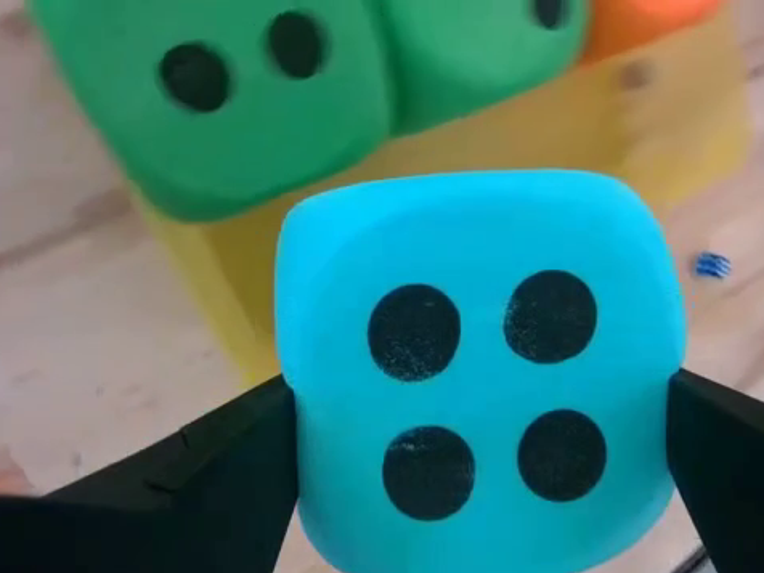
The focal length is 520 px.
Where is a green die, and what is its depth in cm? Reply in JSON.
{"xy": [230, 89], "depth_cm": 13.3}
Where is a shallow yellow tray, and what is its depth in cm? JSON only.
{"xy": [639, 119], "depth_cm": 30.0}
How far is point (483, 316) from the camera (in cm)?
9.3
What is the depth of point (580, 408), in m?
0.094
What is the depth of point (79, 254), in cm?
19.8
